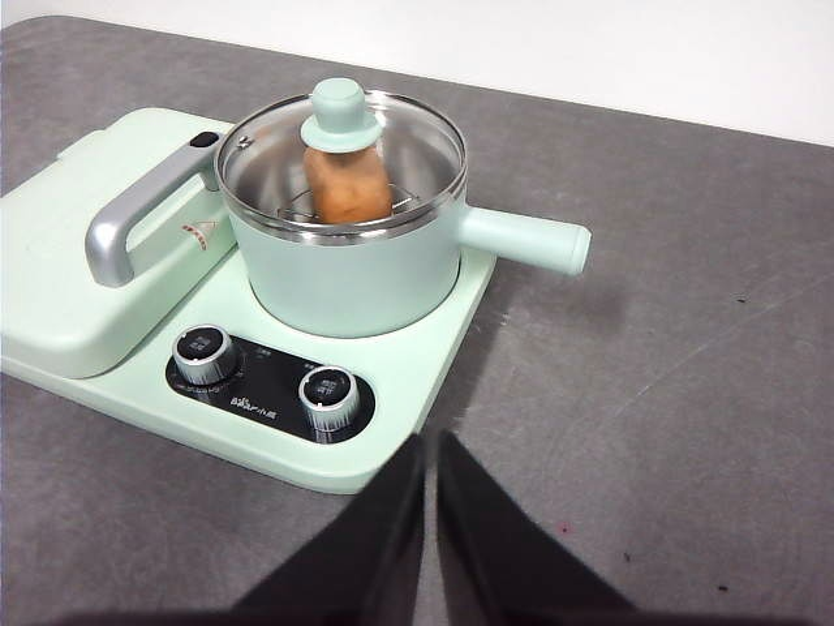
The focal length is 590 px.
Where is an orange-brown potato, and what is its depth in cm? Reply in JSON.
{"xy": [348, 183], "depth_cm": 36.8}
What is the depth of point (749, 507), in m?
0.364
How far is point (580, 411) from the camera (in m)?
0.411
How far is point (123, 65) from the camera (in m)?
0.775
